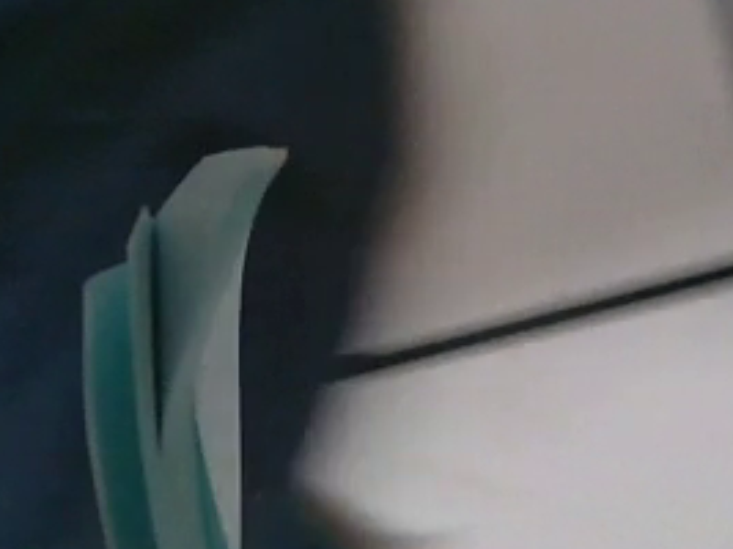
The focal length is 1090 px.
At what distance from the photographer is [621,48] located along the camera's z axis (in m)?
0.174

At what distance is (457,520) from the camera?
0.593 feet

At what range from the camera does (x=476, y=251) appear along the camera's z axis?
181 millimetres

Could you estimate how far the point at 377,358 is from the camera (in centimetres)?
18.5

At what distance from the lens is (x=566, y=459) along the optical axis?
0.176m

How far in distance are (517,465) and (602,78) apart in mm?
64

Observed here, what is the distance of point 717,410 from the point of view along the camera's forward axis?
170mm

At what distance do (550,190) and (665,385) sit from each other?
0.036 m

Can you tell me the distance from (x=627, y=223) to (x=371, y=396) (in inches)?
2.00

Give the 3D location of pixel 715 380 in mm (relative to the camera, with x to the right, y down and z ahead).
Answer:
(54, 16, 170)

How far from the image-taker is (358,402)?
0.186 metres

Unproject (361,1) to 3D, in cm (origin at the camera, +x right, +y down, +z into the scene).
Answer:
(-0.1, -4.5, 18.0)

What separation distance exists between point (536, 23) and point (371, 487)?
0.268 ft

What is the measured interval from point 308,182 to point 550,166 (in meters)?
0.039

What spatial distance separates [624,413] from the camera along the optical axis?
17.4cm

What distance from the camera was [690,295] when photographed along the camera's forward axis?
0.171 metres

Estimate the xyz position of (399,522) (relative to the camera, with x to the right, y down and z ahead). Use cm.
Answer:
(0.5, 4.2, 18.3)
